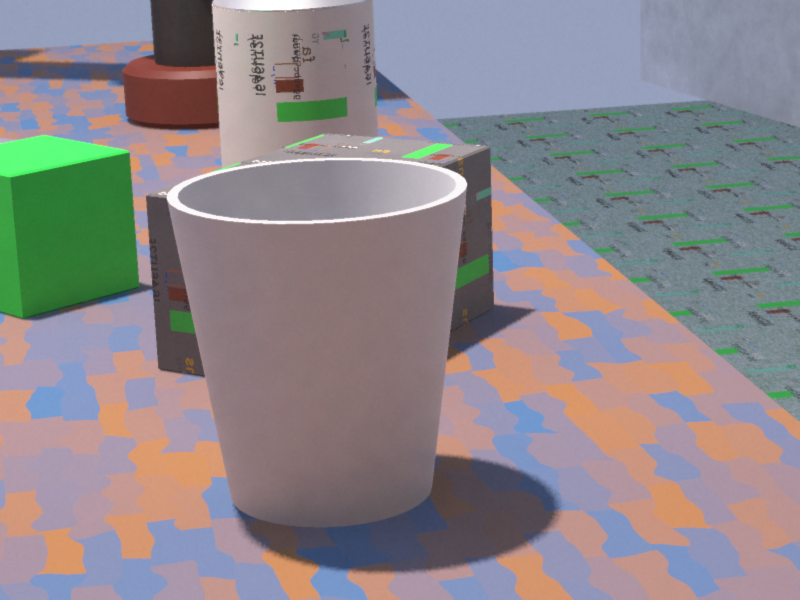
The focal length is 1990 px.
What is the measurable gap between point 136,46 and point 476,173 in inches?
32.05

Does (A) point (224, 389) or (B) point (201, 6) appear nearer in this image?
(A) point (224, 389)

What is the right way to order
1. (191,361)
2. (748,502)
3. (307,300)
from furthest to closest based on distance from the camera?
1. (191,361)
2. (748,502)
3. (307,300)

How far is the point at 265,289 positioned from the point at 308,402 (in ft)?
0.117

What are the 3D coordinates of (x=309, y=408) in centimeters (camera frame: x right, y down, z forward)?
(-2.6, 3.1, 56.0)

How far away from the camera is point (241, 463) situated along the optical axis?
0.580m

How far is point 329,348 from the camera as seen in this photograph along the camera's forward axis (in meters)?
0.553

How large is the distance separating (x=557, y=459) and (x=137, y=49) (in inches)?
37.66

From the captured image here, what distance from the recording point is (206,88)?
46.34 inches

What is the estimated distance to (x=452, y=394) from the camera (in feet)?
2.259

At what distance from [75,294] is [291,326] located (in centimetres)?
28.4

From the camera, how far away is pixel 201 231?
0.553 m

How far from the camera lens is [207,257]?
0.555 metres

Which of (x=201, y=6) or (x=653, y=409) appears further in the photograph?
(x=201, y=6)

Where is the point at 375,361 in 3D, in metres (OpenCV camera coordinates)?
(-0.007, 0.017, 0.558)

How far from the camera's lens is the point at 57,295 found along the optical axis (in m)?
0.809

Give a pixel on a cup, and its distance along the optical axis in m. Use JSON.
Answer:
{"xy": [323, 329], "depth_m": 0.551}

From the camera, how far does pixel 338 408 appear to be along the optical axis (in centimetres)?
56.1
